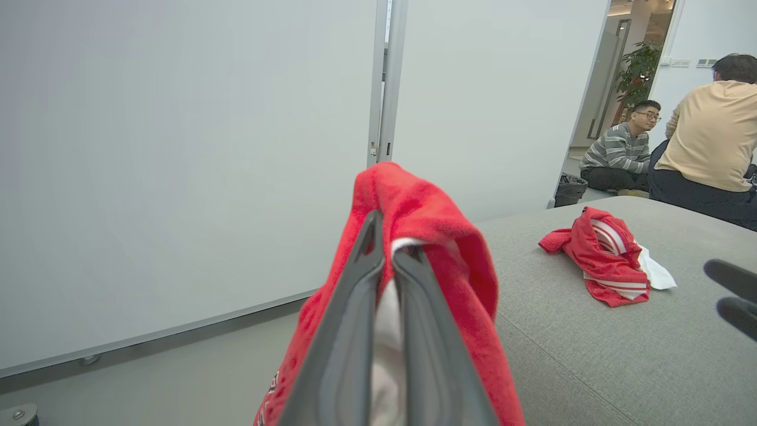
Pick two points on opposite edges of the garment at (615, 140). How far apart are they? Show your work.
True size ≈ 33.1 cm
Edges: (613, 167), (617, 125)
Apparent size = √((617 - 613)² + (167 - 125)²) = 42 px
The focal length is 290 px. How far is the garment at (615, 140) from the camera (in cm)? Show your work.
Distance from the camera = focal length × true size / apparent size = 290 × 33.1 / 42 = 228.5 cm
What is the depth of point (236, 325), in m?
0.78
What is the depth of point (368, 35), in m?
0.67
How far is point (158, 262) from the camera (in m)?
0.60
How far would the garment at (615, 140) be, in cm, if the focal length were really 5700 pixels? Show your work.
Distance from the camera = focal length × true size / apparent size = 5700 × 33.1 / 42 = 4492.1 cm
